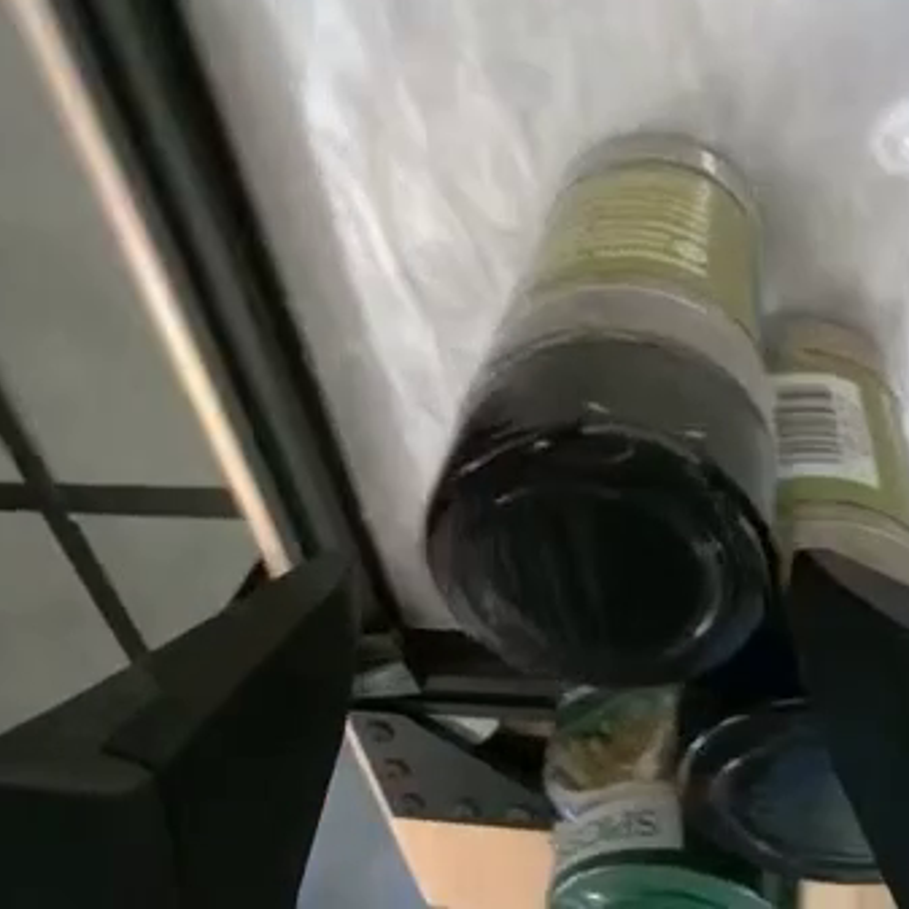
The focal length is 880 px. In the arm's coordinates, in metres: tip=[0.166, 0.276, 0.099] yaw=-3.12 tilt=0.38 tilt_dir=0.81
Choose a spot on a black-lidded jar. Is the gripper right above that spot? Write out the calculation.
Black-lidded jar: pixel (605, 521)
Going straight down, the gripper lands at: (579, 586)
Gap right in the picture ≈ 0.003 m
Gap up in the picture ≈ 0.013 m
Picture right, in the arm's axes = (cos(yaw), sin(yaw)) = (cos(-3.12), sin(-3.12)) = (-1.000, -0.022)
Picture up, in the arm's axes = (-sin(yaw), cos(yaw)) = (0.022, -1.000)
Move = gap right × picture right + gap up × picture up = 0.003 × (-1.000, -0.022) + 0.013 × (0.022, -1.000) = (-0.003, -0.013) m
Target = tip + move = (0.166, 0.276) + (-0.003, -0.013) = (0.163, 0.263) m
Length of the move = √((-0.003)² + (-0.013)²) = 0.013 m
Lined up (within 0.02 m)? 0.013 < 0.02, so yes
